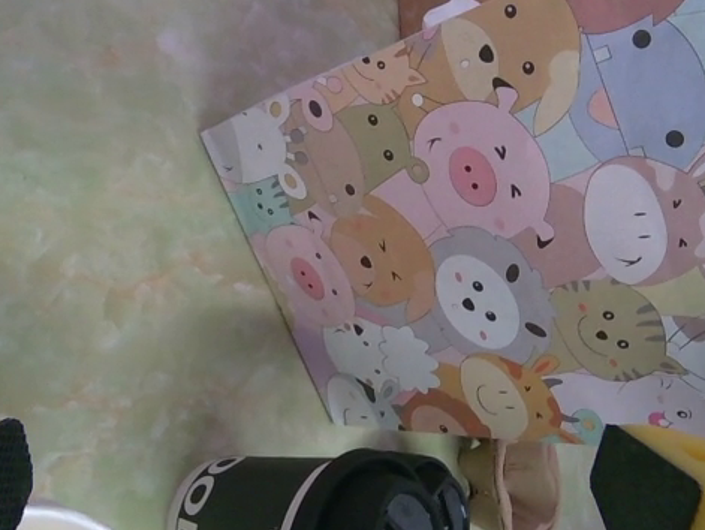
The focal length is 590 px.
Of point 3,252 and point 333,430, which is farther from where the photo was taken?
point 333,430

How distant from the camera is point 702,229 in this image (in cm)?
21.8

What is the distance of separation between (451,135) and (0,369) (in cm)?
21.8

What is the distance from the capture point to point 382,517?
23.0 cm

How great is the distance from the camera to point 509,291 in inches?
10.69

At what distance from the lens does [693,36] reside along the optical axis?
18.7 centimetres

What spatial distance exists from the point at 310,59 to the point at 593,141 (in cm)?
25.8

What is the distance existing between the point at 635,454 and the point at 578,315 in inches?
7.21

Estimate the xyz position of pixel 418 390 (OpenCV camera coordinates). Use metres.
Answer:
(0.036, 0.069, 0.337)

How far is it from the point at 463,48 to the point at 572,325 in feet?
0.417

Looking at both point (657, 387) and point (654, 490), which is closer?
point (654, 490)

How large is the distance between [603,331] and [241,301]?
0.195 metres

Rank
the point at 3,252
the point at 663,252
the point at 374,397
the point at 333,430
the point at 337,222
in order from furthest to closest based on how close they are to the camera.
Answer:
the point at 333,430 → the point at 374,397 → the point at 337,222 → the point at 3,252 → the point at 663,252

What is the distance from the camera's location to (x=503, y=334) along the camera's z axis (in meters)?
0.286

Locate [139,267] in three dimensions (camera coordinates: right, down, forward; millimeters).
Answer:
(-111, 1, 300)

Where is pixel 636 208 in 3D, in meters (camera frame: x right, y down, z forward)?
(0.105, -0.021, 0.225)

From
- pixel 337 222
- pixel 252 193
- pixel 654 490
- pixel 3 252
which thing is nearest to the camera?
pixel 654 490

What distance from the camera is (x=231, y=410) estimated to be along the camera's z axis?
336 mm

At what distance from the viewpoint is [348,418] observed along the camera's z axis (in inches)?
15.33

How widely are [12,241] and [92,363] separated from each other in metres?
0.068

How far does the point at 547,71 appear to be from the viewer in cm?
21.6

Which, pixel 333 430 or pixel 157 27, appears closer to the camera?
pixel 157 27

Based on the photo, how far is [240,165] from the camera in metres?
0.329
